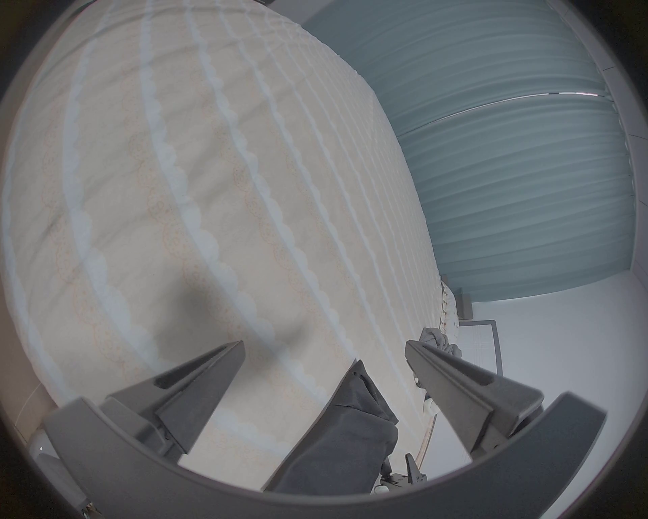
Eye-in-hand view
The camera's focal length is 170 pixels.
is the surface at 293,312 further away than 37 cm from cam
True or false?

false

How far does the surface at 435,214 lie from the point of view of this shot?

131.4 cm

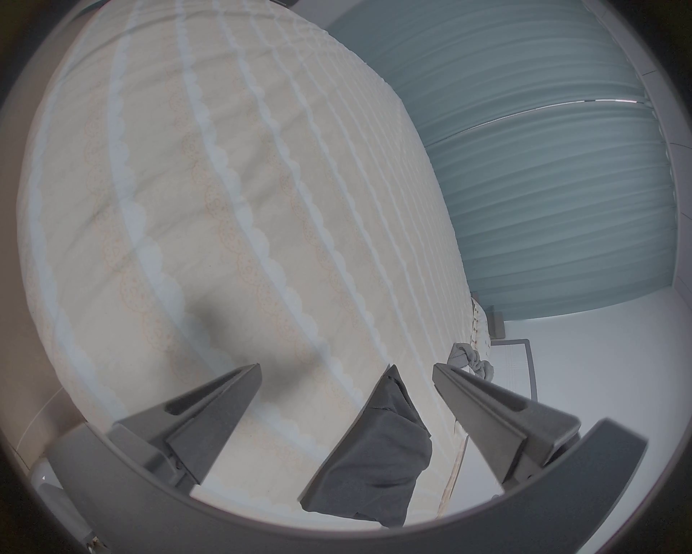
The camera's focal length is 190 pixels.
is the surface at 315,237 further away than 10 cm from cam
True or false?

true

How far does the surface at 401,127 lie from the point of view of this shot?

62.4 cm

